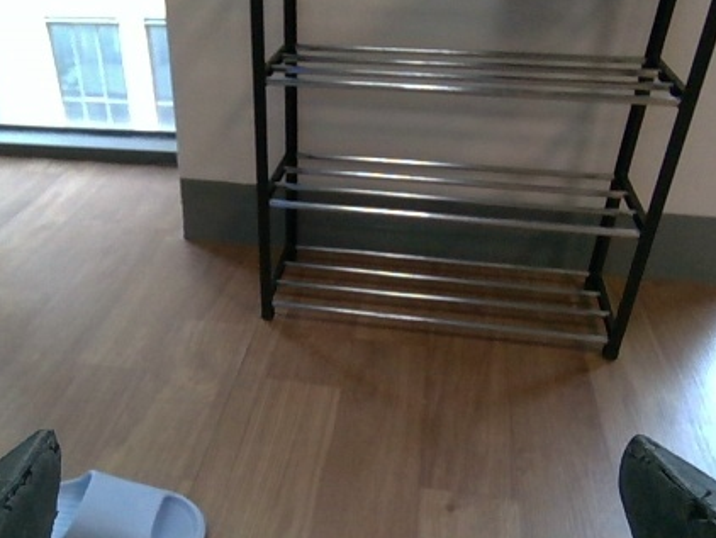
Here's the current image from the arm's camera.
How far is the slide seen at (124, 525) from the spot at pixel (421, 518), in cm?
31.0
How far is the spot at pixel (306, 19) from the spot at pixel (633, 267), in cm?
55.9
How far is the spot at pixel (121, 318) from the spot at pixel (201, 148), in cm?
31.8
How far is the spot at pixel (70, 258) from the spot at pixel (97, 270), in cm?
7.2
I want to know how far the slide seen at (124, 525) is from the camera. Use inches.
24.9
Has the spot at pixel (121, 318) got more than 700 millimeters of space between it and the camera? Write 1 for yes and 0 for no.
1
